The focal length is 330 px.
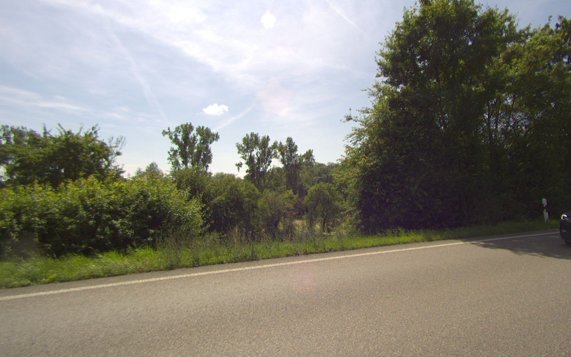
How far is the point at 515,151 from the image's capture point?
15213 mm

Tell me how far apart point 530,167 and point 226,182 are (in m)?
22.8

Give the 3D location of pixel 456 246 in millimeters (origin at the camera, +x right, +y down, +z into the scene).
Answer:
(3896, 1492, 7389)

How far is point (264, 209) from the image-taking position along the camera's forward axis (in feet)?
106

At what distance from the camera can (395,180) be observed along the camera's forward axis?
1124cm

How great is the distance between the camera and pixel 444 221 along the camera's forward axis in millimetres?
11491

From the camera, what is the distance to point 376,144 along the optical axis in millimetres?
11659

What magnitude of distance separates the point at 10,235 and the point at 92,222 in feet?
4.19

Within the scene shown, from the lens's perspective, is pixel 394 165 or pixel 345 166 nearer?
pixel 394 165

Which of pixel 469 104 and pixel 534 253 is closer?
pixel 534 253

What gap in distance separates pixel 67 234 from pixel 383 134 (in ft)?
31.8

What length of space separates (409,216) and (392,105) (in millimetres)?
3959

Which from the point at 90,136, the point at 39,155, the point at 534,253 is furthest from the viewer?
the point at 90,136

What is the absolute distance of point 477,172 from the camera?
1311 cm

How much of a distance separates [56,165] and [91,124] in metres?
4.07

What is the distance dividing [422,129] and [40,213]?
11.7 m

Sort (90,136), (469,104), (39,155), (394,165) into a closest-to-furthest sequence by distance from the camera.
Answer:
(394,165) < (469,104) < (39,155) < (90,136)

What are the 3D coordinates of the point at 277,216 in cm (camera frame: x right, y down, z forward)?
(-74, 345, 3176)

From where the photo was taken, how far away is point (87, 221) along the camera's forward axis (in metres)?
7.27

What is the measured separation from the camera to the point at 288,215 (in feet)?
118

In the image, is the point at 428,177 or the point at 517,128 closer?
the point at 428,177

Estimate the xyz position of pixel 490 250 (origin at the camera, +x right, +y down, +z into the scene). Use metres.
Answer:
(4.43, 1.49, 6.96)

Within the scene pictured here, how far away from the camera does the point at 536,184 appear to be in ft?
48.5
